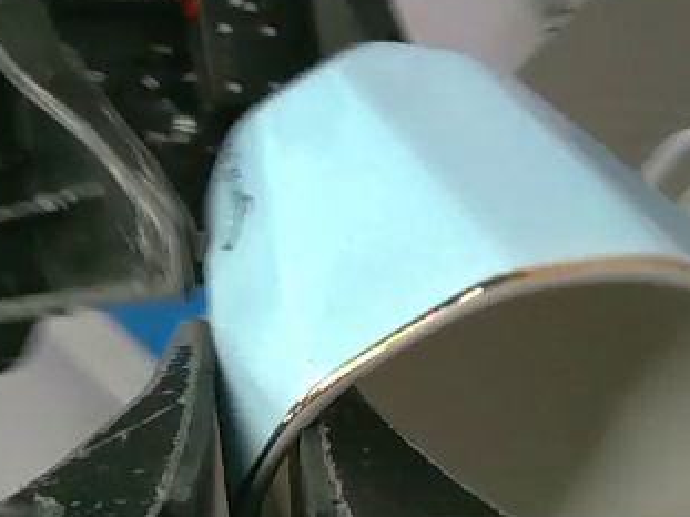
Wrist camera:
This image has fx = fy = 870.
distance camera to point (x=291, y=333) (cm) = 10.4
point (x=429, y=387) depth estimate (cm) = 15.7
point (x=447, y=29) depth (cm) = 97.4
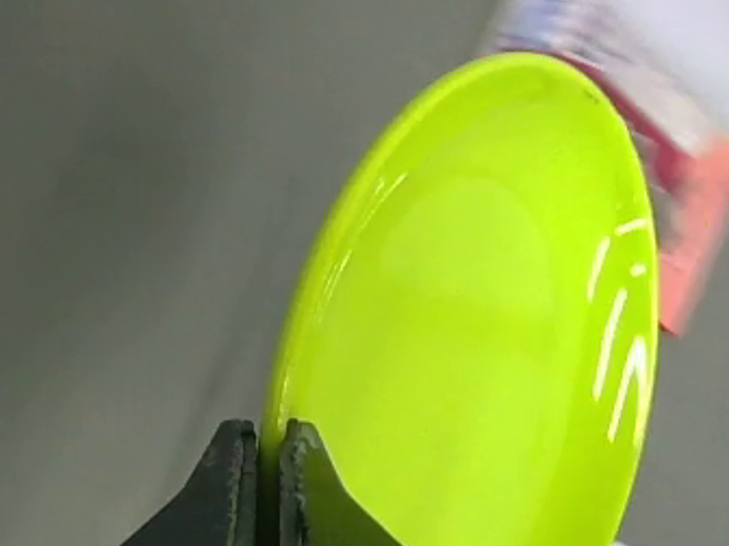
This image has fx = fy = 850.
distance camera to point (x=5, y=200) (cm) = 32.4
point (x=200, y=527) depth estimate (cm) = 9.2
point (x=419, y=222) depth (cm) = 17.2
